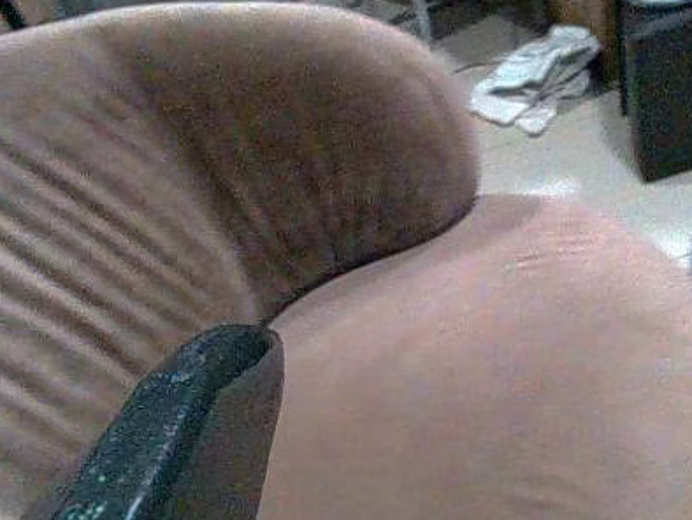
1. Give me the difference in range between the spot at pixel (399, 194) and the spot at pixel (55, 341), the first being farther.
18.5 cm.
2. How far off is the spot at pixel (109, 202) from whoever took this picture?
70.3 cm.
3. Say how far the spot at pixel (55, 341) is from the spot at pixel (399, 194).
37.8 cm.
